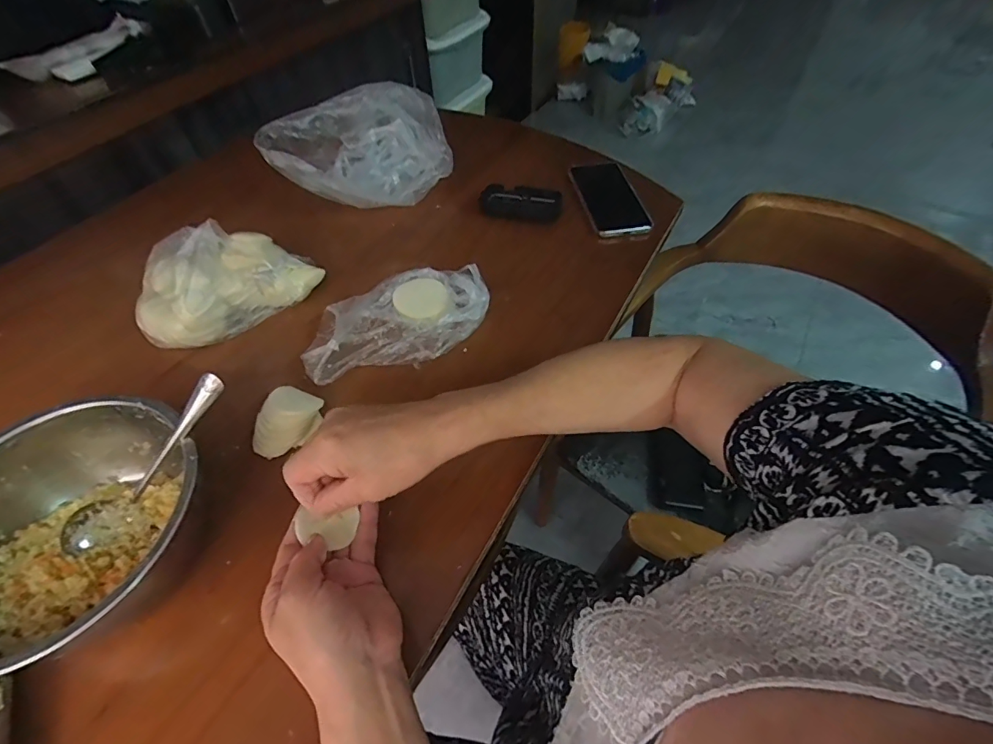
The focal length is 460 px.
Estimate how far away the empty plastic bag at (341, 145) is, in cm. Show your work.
Edge pixels: (253, 144), (448, 144)
Real size across the view: about 25.9 cm
Apparent size = 448 - 253 = 195 px
Depth = focal length * real size / apparent size = 460 * 25.9 / 195 = 61.1 cm
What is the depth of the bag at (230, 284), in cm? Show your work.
Edge pixels: (152, 344), (308, 260)
Real size across the view: about 19.5 cm
Apparent size = sqrt((308 - 152)^2 + (344 - 260)^2) = 177 px
Depth = focal length * real size / apparent size = 460 * 19.5 / 177 = 50.7 cm
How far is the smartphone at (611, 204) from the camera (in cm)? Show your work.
Edge pixels: (592, 164), (628, 235)
Real size across the view: about 11.1 cm
Apparent size = sqrt((628 - 592)^2 + (235 - 164)^2) = 80 px
Depth = focal length * real size / apparent size = 460 * 11.1 / 80 = 63.8 cm
